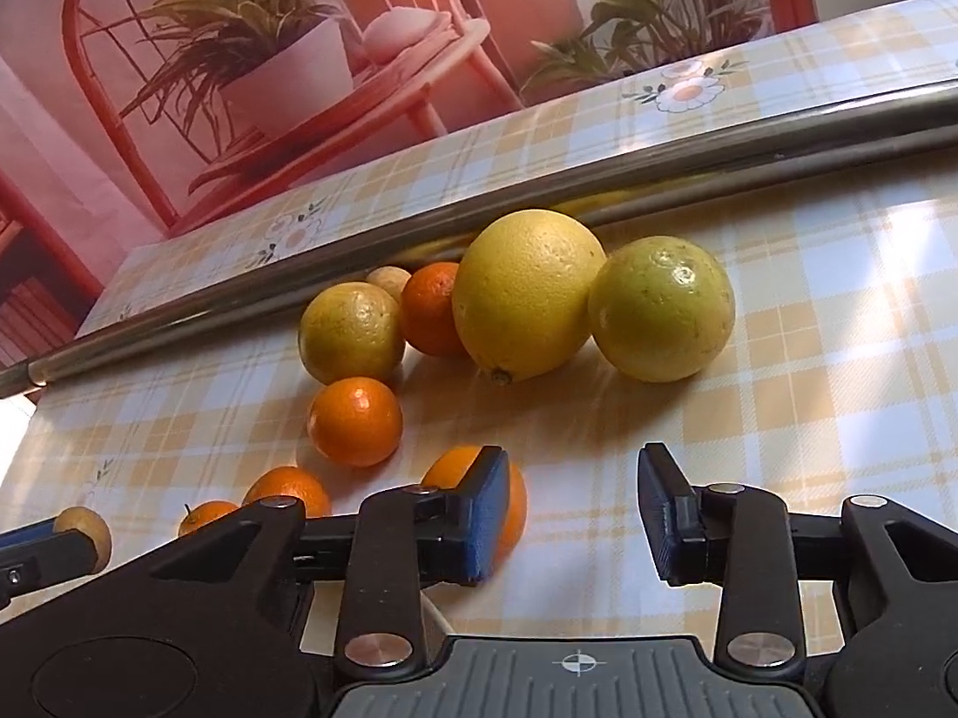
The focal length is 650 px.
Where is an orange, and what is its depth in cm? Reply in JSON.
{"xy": [356, 415], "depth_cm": 22.8}
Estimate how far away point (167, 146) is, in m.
0.57
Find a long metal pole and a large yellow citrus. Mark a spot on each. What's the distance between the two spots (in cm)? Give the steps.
Long metal pole: at (932, 117), depth ≈ 22.4 cm
Large yellow citrus: at (525, 278), depth ≈ 21.4 cm
Difference in the image plane ≈ 17.3 cm
Depth difference = 22.4 - 21.4 = 1.0 cm
Total distance = √(difference in the image plane² + depth difference²) = √(17.3² + 1.0²) = 17.3 cm
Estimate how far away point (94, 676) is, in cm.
4.3
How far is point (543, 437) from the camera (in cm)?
22.5
